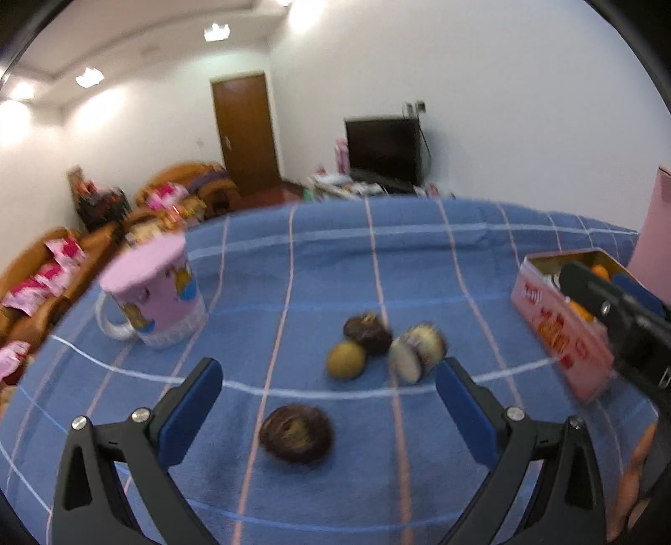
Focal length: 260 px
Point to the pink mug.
(152, 293)
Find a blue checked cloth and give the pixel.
(335, 268)
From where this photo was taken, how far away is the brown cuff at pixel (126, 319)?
I can't tell, because I don't see any brown cuff.
